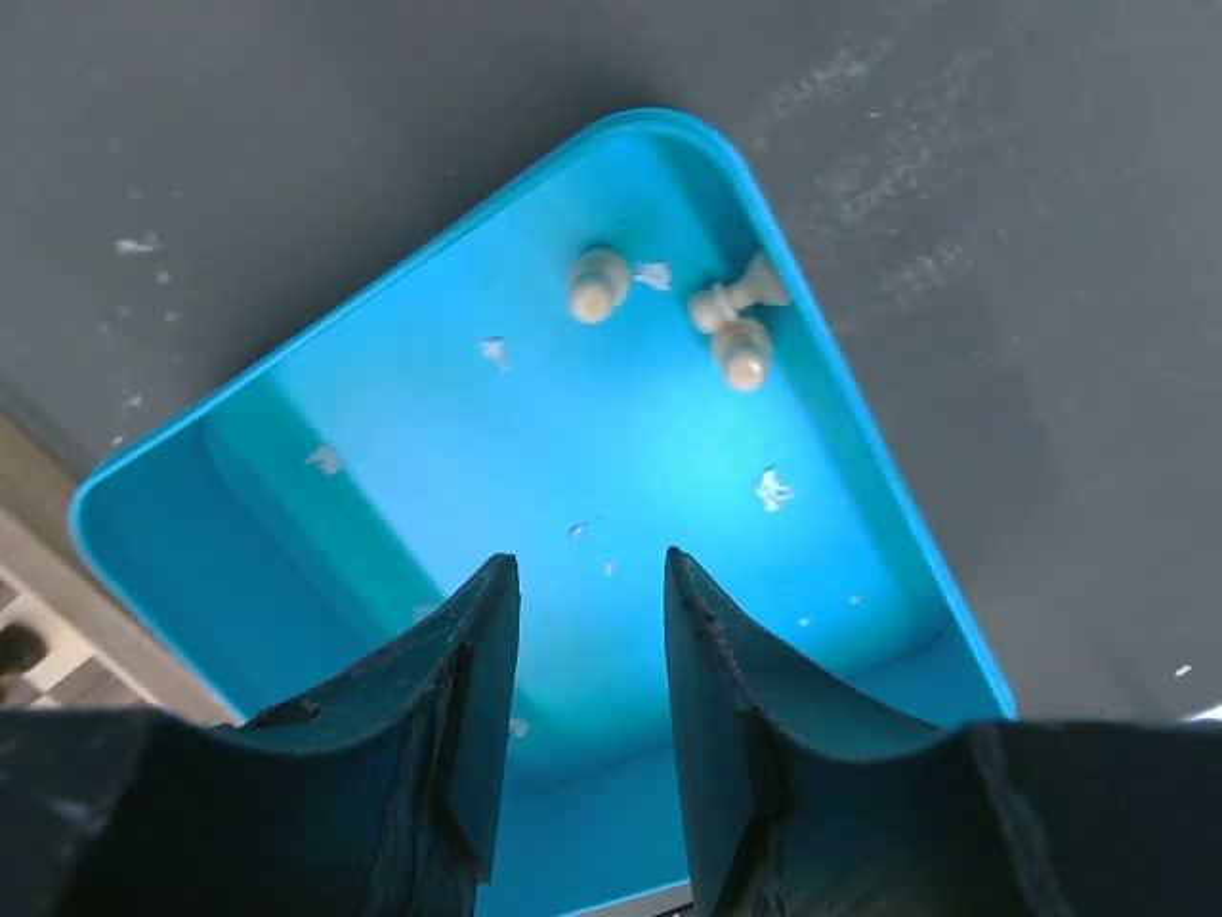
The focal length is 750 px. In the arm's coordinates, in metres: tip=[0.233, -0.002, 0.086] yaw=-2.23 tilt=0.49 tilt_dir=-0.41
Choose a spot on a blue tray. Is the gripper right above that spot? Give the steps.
Blue tray: pixel (281, 530)
Spot straight below the gripper: (630, 432)
Error right in the image ≈ -0.114 m
Error up in the image ≈ -0.039 m
Image right, in the arm's axes = (cos(yaw), sin(yaw)) = (cos(-2.23), sin(-2.23)) = (-0.612, -0.790)
Image up, in the arm's axes = (-sin(yaw), cos(yaw)) = (0.790, -0.612)
Move = error right × image right + error up × image up = -0.114 × (-0.612, -0.790) + (-0.039) × (0.790, -0.612) = (0.039, 0.114) m
Goal = tip + move = (0.233, -0.002) + (0.039, 0.114) = (0.272, 0.112) m
Length of the move = √(0.039² + 0.114²) = 0.120 m
Lined up (within 0.02 m)? 0.120 ≥ 0.02, so no
